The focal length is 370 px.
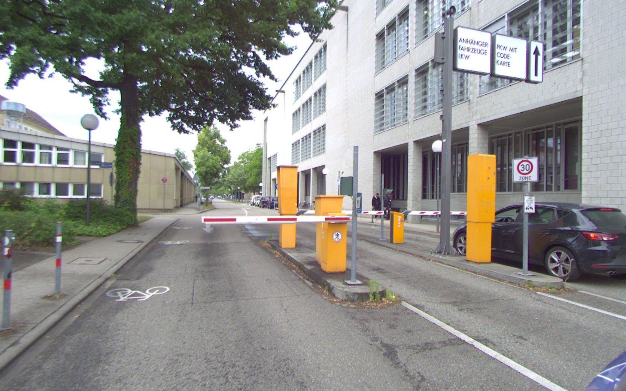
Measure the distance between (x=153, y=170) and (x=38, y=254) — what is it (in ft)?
84.9

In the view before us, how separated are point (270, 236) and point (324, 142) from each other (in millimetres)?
28684

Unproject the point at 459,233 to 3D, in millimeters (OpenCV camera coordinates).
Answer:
(3864, 954, 9825)

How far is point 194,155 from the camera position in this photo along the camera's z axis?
155 feet

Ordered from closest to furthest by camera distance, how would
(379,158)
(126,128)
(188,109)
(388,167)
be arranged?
(126,128) < (188,109) < (379,158) < (388,167)

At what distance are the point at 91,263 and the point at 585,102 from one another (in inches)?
580

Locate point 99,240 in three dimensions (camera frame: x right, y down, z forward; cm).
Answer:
(-633, 127, 1095)

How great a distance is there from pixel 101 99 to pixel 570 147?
24.0m

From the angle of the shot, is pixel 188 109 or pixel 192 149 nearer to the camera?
pixel 188 109

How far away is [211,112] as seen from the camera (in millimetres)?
20776

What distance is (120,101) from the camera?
15708mm

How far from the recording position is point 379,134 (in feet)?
86.1

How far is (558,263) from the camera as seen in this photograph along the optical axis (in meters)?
7.05

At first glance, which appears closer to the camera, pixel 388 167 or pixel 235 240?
pixel 235 240

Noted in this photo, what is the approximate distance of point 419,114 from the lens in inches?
869

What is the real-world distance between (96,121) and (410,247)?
36.1ft

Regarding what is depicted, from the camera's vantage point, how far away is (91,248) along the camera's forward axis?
934cm

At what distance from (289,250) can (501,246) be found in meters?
4.84

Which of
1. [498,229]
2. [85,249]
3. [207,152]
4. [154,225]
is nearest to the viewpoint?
[498,229]

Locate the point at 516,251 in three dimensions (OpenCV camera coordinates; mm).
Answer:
(4256, 1131, 7817)

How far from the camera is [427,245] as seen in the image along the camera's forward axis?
11.6 m

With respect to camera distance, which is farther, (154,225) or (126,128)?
(154,225)

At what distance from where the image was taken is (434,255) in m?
8.76
